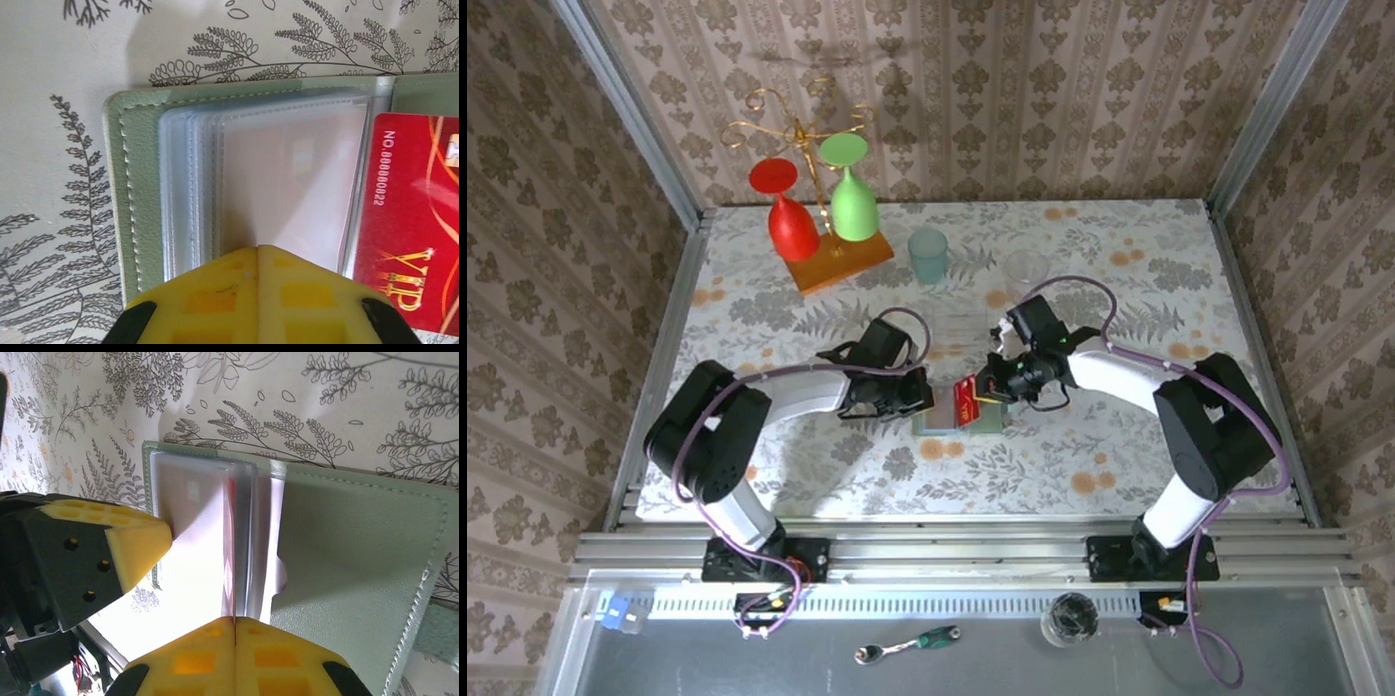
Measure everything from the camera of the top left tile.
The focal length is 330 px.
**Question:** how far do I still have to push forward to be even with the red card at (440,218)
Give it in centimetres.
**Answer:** 1.9 centimeters.

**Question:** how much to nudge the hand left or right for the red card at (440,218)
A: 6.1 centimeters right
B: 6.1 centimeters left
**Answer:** A

